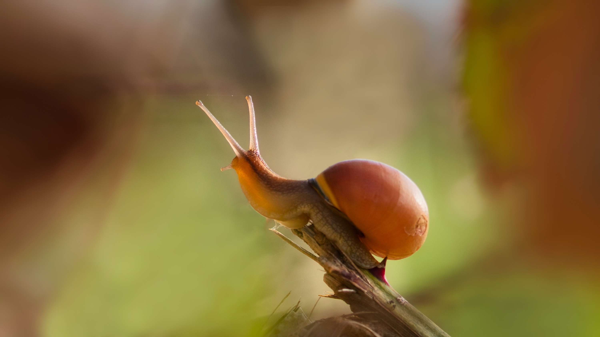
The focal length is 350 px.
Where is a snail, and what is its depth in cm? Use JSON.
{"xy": [338, 201], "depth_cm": 5.9}
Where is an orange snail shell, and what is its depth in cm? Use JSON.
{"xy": [378, 204], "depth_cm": 5.6}
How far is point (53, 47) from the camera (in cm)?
6.6
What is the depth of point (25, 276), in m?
0.07
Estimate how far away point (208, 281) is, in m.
0.08
